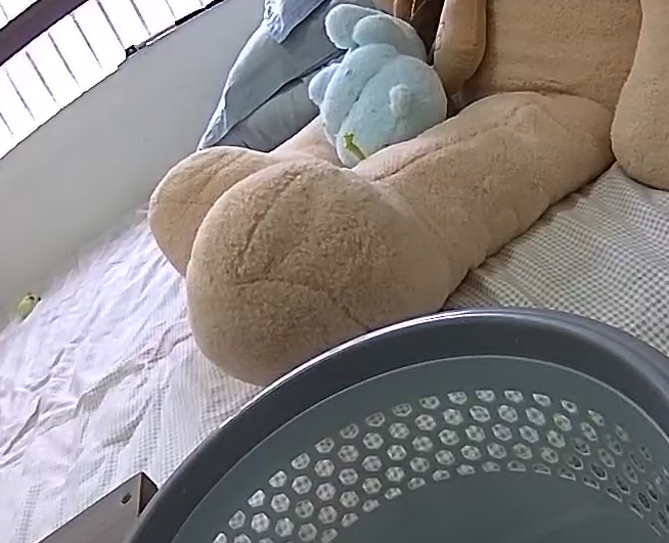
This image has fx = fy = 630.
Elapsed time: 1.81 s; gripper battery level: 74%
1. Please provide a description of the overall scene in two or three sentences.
A very large tan plush toy rests on a bed covered with a checked sheet, with a light blue plush toy by its legs. A perforated plastic container with a thick rim occupies the foreground. A pale wall and a barred window are visible at the upper left.
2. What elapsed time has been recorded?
1.81 s
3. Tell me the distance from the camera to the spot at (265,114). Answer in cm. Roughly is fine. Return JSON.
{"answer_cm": 103}
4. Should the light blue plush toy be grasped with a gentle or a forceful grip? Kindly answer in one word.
Gentle
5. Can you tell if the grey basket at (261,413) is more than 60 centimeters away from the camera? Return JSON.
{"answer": false}
